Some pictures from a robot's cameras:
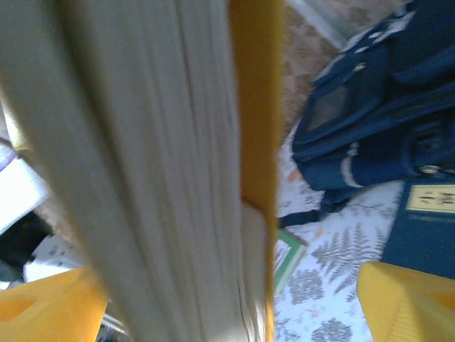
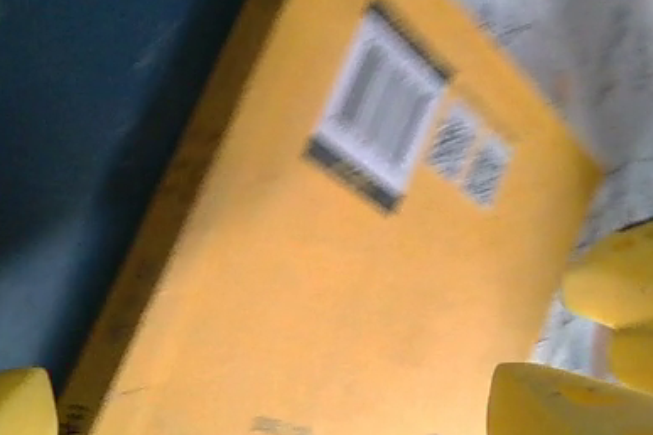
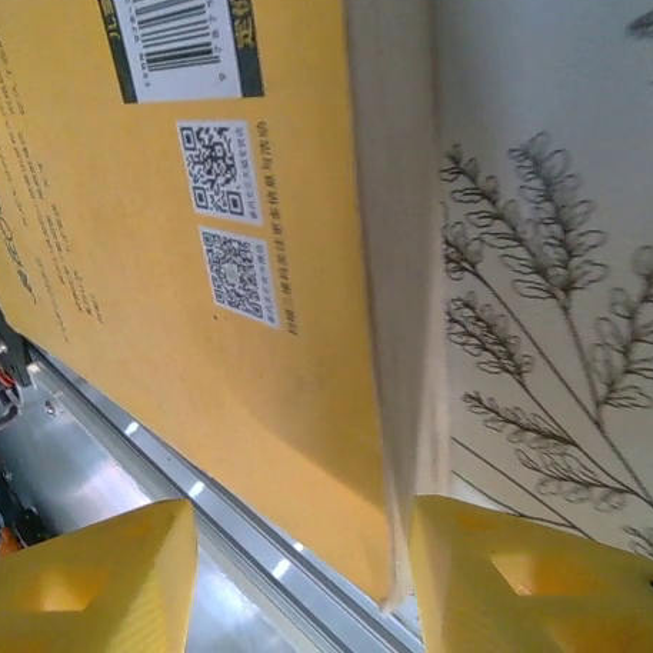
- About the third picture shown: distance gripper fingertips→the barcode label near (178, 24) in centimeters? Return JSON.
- {"answer_cm": 8.0}
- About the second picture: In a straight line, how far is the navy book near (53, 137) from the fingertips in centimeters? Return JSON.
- {"answer_cm": 5.6}
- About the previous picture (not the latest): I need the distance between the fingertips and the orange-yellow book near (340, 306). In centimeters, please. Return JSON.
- {"answer_cm": 5.4}
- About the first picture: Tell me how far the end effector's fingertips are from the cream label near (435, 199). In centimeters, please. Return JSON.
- {"answer_cm": 29.1}
